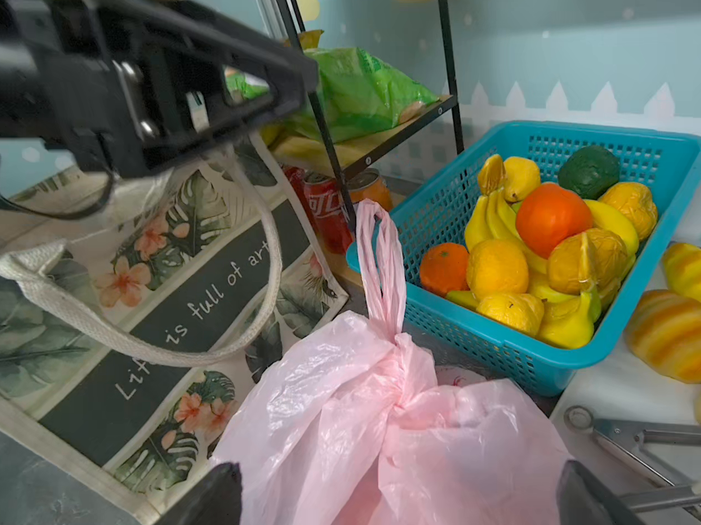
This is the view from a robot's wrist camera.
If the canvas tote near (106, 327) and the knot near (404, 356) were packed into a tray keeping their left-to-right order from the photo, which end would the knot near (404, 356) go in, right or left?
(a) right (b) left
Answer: a
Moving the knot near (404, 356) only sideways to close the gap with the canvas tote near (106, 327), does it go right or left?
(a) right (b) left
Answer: b
